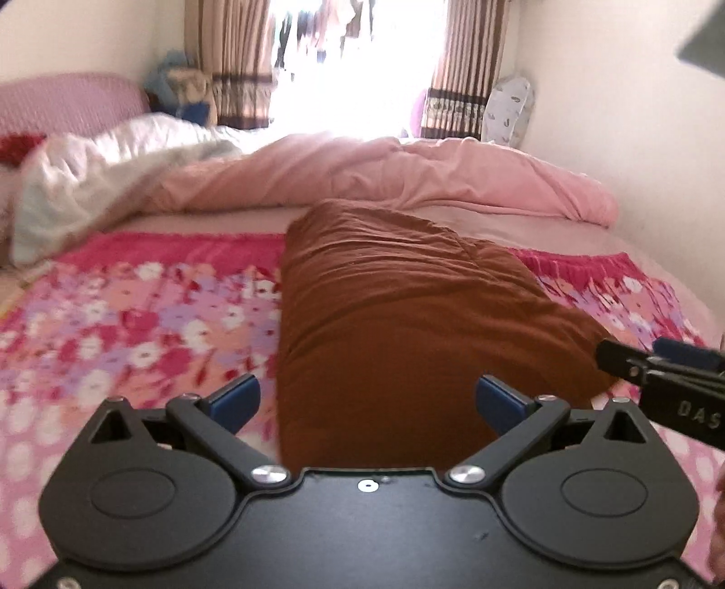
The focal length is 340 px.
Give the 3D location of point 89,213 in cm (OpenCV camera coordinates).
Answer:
(-62.5, -18.8, 53.5)

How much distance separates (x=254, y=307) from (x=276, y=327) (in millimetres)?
49

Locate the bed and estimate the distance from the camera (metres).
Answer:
[566, 235], 0.790 metres

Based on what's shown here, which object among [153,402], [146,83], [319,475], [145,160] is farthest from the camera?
[146,83]

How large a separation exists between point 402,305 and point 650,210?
1.611 metres

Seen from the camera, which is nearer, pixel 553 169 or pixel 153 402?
pixel 153 402

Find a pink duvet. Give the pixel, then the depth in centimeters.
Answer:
[408, 176], 82.7 centimeters

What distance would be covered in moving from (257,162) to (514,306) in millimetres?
652

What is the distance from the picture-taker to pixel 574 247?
0.739 meters

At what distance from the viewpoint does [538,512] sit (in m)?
0.046

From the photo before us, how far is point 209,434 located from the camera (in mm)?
72

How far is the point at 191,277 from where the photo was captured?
0.445 m

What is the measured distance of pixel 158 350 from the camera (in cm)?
32.5

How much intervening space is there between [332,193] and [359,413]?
65.7 cm

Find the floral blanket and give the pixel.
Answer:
[136,326]

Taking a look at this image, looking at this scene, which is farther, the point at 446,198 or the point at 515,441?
the point at 446,198

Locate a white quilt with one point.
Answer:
[90, 185]

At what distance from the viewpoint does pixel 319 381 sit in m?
0.224

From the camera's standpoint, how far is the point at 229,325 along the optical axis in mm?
379

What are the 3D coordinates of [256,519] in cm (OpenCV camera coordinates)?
(-2.0, 3.9, 4.7)

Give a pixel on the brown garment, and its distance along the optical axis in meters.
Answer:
(408, 317), 0.246 meters

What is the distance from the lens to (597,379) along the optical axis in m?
0.228
